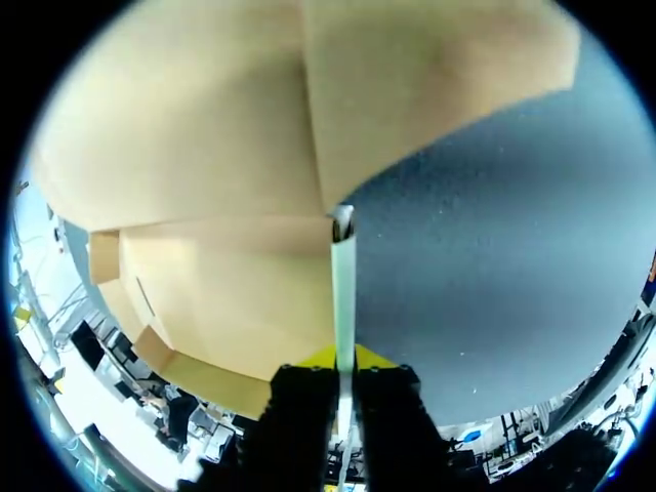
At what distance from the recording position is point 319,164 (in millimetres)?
76

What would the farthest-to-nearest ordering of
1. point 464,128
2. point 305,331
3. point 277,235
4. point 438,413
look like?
point 438,413 > point 305,331 > point 277,235 > point 464,128

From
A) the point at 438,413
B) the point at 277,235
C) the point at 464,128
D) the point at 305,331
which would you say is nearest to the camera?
the point at 464,128

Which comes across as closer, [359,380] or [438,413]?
[359,380]

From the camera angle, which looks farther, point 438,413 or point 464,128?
point 438,413

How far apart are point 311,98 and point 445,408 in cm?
24.7

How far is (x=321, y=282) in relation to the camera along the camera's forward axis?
10.3 centimetres

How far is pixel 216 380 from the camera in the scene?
14.4cm

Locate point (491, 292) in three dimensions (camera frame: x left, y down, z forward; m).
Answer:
(-0.080, 0.016, 0.095)

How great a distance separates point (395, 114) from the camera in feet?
0.202

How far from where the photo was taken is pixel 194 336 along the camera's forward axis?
0.461 ft

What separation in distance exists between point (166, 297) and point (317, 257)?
0.445 ft

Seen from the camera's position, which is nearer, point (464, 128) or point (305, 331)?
point (464, 128)

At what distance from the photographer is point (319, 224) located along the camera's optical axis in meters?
0.092

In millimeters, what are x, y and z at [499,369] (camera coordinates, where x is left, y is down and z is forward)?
(-127, 86, 124)

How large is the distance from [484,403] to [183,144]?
31.7 cm

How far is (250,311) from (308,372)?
6.2cm

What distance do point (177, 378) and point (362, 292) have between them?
193mm

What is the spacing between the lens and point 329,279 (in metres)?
0.101

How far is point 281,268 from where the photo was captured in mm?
103

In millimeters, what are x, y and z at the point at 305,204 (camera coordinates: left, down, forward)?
(15, -24, 84)

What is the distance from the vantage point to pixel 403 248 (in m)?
0.092
